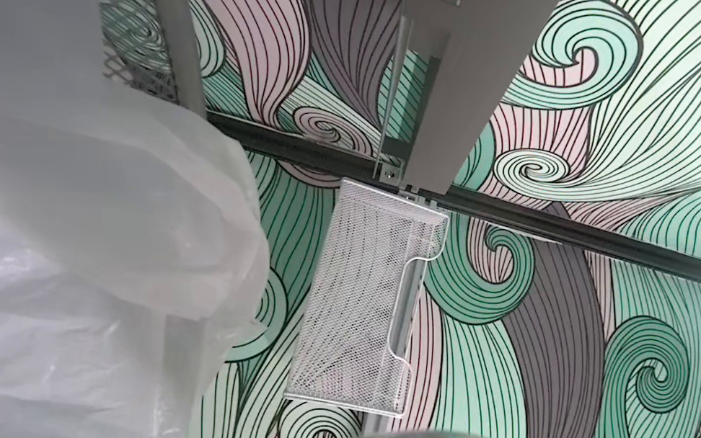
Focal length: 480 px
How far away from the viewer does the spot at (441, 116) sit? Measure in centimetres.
27.9
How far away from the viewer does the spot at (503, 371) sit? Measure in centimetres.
70.1
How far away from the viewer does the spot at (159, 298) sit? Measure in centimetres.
16.4
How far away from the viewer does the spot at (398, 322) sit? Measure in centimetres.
64.8
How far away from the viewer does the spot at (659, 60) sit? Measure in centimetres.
39.8
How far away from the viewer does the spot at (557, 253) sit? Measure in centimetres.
75.0
